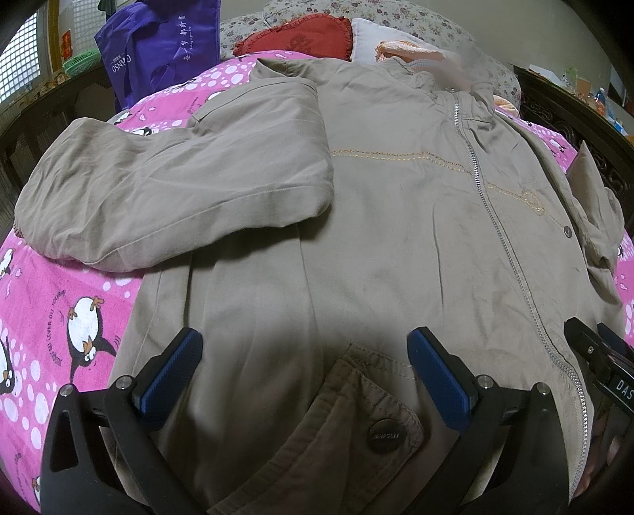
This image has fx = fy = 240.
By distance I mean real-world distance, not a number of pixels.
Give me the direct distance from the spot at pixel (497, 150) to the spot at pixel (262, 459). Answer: 32.5 centimeters.
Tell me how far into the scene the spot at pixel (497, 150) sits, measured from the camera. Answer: 18.8 centimeters.
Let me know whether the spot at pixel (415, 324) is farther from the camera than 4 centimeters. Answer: Yes.
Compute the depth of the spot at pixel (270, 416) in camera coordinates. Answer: 7.6 centimeters.
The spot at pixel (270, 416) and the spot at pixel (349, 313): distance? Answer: 5.4 centimeters.
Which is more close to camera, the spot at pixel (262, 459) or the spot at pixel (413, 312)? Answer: The spot at pixel (262, 459).
